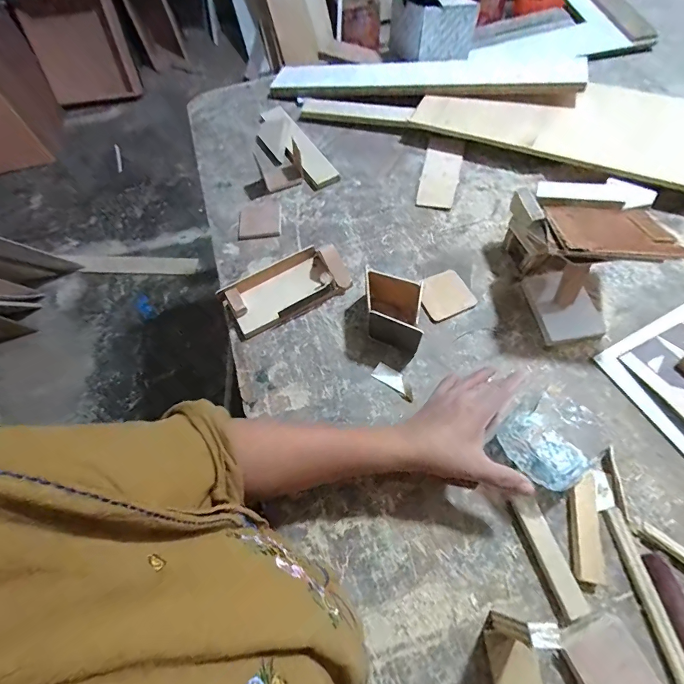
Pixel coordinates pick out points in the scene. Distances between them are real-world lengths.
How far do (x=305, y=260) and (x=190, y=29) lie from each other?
7.829 ft

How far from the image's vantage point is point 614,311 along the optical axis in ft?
1.679

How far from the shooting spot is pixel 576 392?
0.467 m

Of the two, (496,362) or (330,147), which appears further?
(330,147)

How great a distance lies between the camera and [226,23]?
2.116 metres

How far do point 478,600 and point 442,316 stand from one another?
0.323 meters

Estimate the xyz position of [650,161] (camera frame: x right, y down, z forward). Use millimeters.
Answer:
(464, -270, 577)

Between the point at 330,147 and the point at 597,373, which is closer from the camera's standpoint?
the point at 597,373

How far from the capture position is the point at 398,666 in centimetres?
36.0

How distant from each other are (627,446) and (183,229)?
5.862 feet

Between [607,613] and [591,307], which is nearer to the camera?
[607,613]

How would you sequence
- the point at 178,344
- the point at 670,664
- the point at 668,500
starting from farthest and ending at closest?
the point at 178,344 > the point at 668,500 > the point at 670,664

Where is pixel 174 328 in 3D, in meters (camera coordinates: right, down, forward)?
(-0.675, -0.053, 1.546)

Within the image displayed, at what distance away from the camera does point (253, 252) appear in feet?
1.989

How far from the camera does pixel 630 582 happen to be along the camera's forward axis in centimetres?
37.5

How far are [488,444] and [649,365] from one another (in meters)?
0.222

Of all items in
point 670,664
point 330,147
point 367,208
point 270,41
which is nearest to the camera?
point 670,664

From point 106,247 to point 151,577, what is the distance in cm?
187.8

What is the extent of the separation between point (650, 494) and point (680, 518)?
32mm

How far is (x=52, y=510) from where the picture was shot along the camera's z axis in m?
0.164

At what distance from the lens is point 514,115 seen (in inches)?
25.13

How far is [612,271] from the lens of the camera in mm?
538

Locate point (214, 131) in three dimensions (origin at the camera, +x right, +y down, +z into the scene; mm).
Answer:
(-245, -405, 740)
